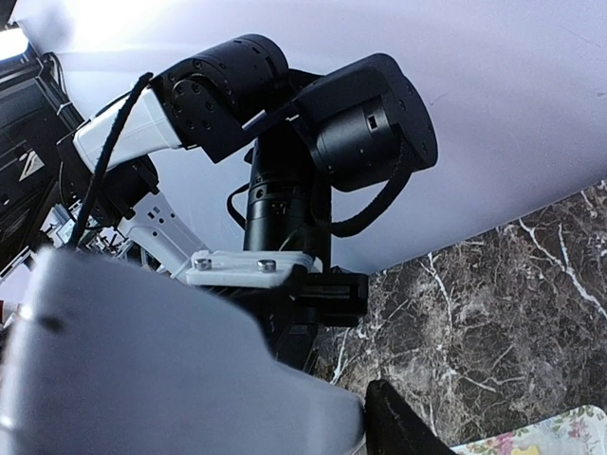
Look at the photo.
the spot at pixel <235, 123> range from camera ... 174 mm.
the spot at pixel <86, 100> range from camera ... 550 mm.
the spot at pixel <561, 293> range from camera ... 292 mm.
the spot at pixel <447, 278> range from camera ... 442 mm.
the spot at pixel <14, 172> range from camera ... 3111 mm.
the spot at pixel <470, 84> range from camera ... 386 mm.
